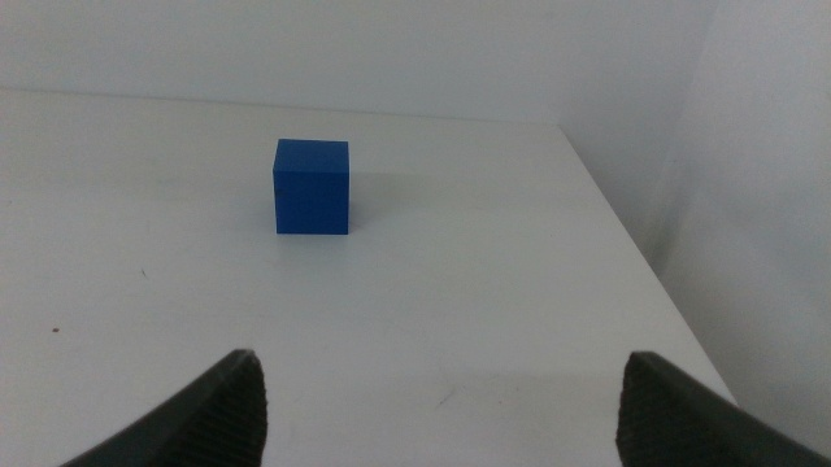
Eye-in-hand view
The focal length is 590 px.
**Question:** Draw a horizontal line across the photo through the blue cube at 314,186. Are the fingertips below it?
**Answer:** yes

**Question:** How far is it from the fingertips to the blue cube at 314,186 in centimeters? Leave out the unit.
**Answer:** 30.6

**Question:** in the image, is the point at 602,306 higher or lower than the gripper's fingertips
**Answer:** higher

